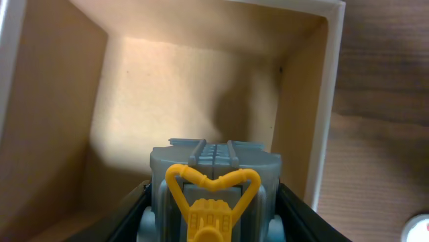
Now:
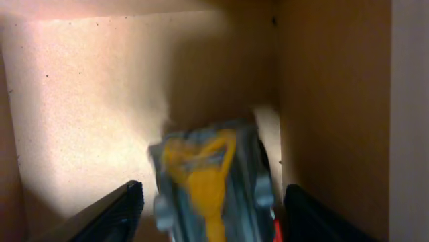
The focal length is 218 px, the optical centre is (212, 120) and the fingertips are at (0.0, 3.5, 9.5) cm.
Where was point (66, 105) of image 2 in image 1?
[133, 93]
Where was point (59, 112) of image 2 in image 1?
[128, 97]
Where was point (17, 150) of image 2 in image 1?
[93, 115]
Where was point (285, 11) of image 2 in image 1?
[289, 66]
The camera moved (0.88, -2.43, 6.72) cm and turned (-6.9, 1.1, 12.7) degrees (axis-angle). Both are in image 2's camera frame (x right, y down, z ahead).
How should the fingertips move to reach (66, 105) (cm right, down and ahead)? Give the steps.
Match in image 1: (133, 93)
Lens distortion: small
With the camera's turn undone = (133, 93) rotated by (6.9, -1.1, -12.7) degrees = (120, 85)
Disparity in x = 120 - 66 = 54 px
Pixels from centre = 120 - 212 = -92 px
Depth = (focal length * move right - pixels from centre * move ahead) / disparity = (218 * 0.88 - (-92) * 6.72) / 54 = (191.84 - (-618.24)) / 54 = 810.08 / 54 = 15.0 cm
Right of the camera: about -10.2 cm
Down from the camera: about -1.0 cm
From the fingertips = (right, down, depth) - fingertips = (-10.2, -1.0, 15.0) - (0.0, 3.5, 9.5) = (-10.2, -4.5, 5.5) cm
Between the fingers? no
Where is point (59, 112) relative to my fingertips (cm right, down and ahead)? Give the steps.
Match in image 1: (128, 97)
Lens distortion: small
With the camera's turn undone = (128, 97) rotated by (6.9, -1.1, -12.7) degrees = (116, 90)
Disparity in x = 116 - 59 = 57 px
Pixels from centre = 116 - 212 = -96 px
Depth = (focal length * move right - pixels from centre * move ahead) / disparity = (218 * 0.88 - (-96) * 6.72) / 57 = (191.84 - (-645.12)) / 57 = 836.96 / 57 = 14.7 cm
Right of the camera = (x - centre x) * depth / focal length = (59 - 212) * 14.7 / 218 = -10.3 cm
Down from the camera = (y - centre y) * depth / focal length = (112 - 120) * 14.7 / 218 = -0.5 cm
From the fingertips = (right, down, depth) - fingertips = (-10.3, -0.5, 14.7) - (0.0, 3.5, 9.5) = (-10.3, -4.0, 5.2) cm
Between the fingers? no
